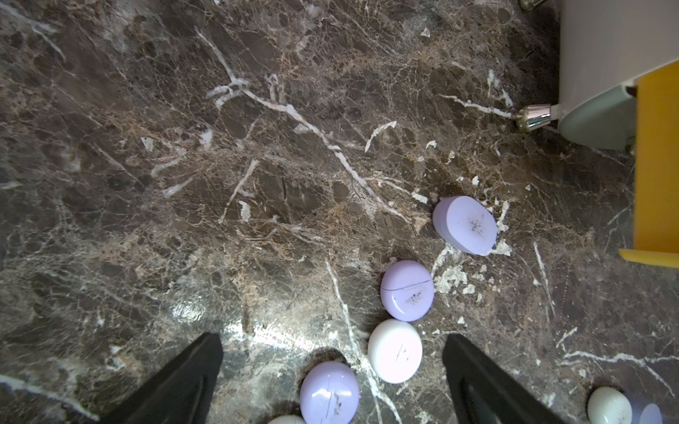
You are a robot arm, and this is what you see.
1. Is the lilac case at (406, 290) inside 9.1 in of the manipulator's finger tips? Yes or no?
yes
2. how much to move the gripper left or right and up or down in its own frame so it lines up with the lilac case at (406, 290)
right 2.5 in, down 2.4 in
